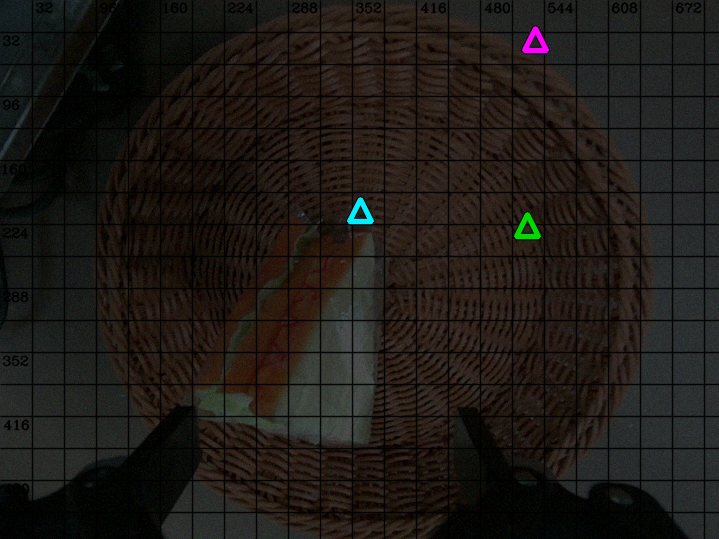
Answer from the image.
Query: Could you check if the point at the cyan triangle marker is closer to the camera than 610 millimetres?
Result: Yes
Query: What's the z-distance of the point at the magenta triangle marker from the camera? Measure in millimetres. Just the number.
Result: 239
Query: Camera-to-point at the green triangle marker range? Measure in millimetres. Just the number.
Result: 247
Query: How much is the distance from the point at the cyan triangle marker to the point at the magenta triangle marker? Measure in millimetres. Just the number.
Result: 135
